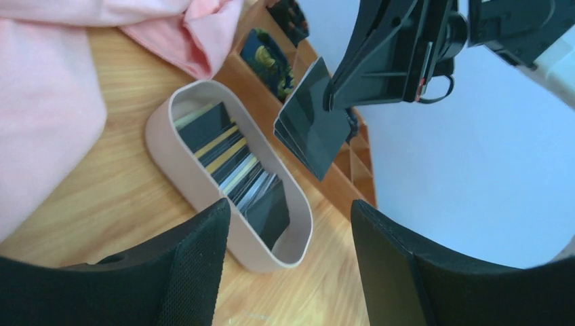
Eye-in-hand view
(1) How far does pixel 310,188 lie from the point of view of this shot?
(A) 44.0 cm (B) 83.4 cm
Solution: (A) 44.0 cm
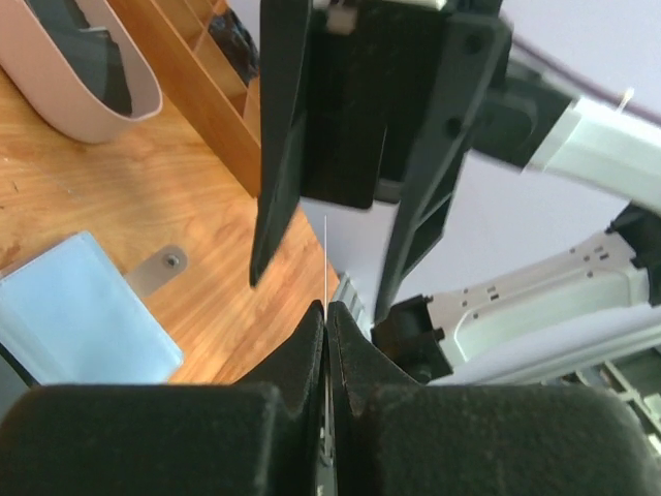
(2) How far does pixel 468,210 lie from the point of view of this shot?
(A) 47.1 cm (B) 73.6 cm (C) 30.1 cm
Solution: (B) 73.6 cm
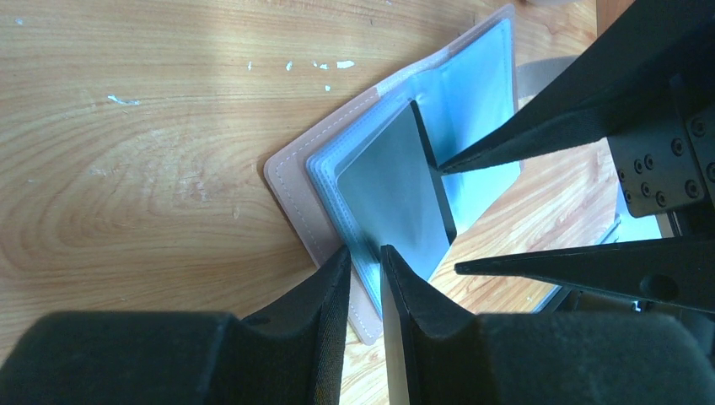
(3) How far does pixel 39,64 lie from the point of view of this shot?
(A) 3.6 cm (B) 11.9 cm (C) 5.4 cm (D) 8.0 cm
Solution: (D) 8.0 cm
